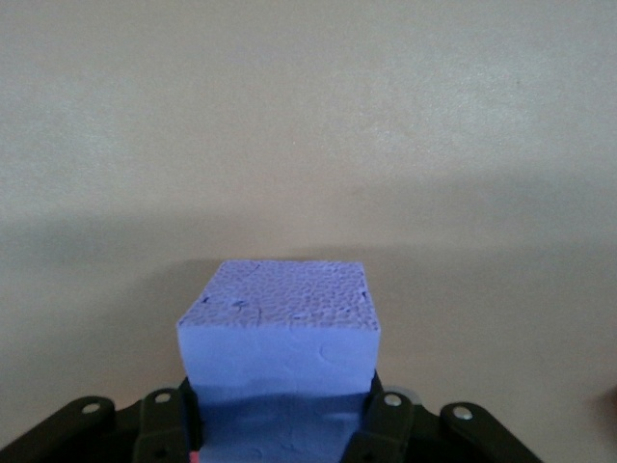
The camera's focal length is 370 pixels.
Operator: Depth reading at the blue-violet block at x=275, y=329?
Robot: 0.110 m
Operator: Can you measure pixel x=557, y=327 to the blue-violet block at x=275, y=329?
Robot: 0.220 m
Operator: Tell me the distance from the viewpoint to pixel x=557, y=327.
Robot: 0.243 m
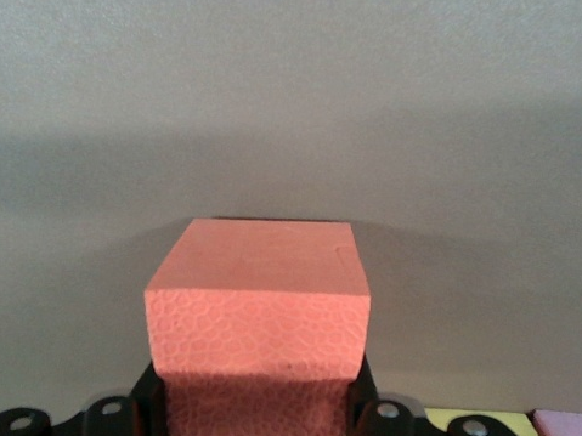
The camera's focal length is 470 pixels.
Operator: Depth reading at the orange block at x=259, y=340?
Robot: 0.126 m
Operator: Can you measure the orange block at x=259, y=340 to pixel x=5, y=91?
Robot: 0.138 m
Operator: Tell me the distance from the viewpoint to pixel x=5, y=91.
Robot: 0.176 m
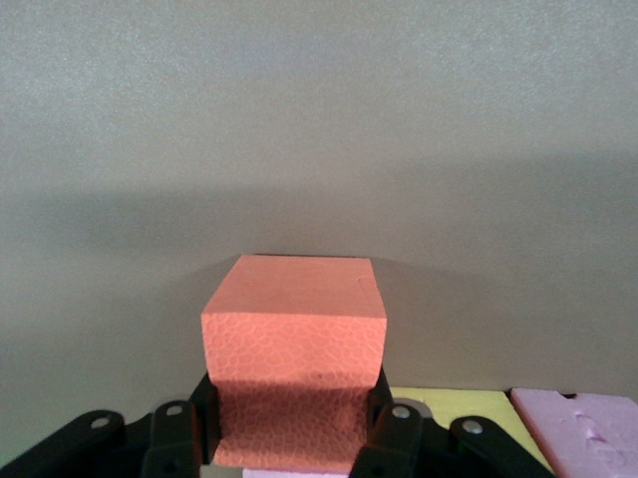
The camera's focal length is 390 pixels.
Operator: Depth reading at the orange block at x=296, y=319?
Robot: 0.121 m
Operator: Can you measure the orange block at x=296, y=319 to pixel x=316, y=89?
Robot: 0.097 m
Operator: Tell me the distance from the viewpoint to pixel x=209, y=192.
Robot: 0.177 m
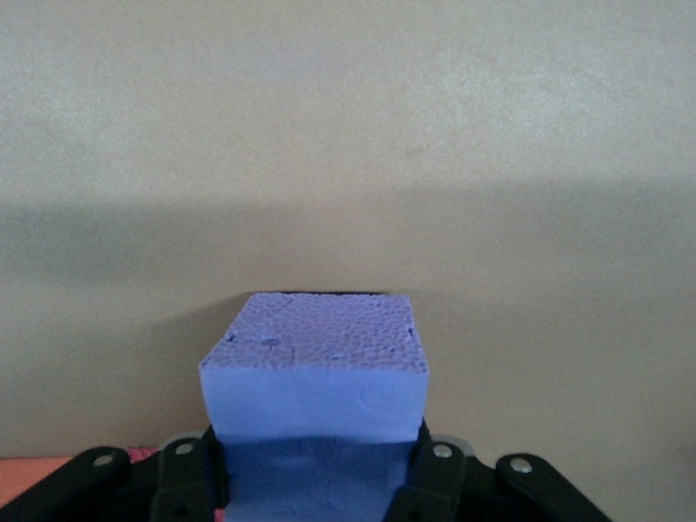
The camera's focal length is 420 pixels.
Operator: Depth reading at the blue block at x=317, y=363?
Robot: 0.113 m
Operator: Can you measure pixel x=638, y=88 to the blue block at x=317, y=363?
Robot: 0.166 m
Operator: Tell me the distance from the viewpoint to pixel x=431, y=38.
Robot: 0.157 m
